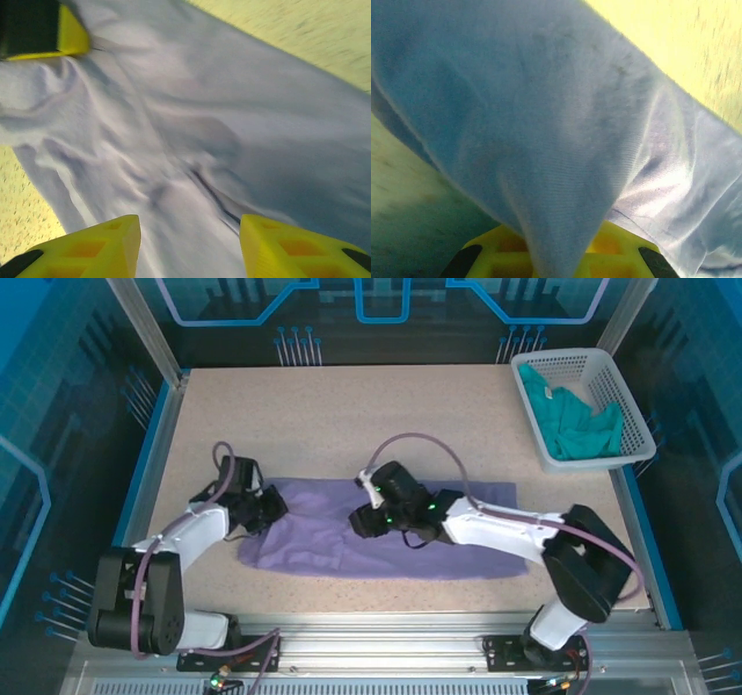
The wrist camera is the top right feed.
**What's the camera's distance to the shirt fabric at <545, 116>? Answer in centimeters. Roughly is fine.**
11 centimeters

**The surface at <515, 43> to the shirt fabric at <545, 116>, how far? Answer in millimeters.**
38 millimeters

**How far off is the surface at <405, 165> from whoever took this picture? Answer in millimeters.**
99 millimeters

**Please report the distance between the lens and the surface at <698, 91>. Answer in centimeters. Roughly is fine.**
19 centimeters

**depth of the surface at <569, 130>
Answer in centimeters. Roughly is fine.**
12 centimeters

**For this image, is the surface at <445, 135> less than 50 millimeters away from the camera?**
no

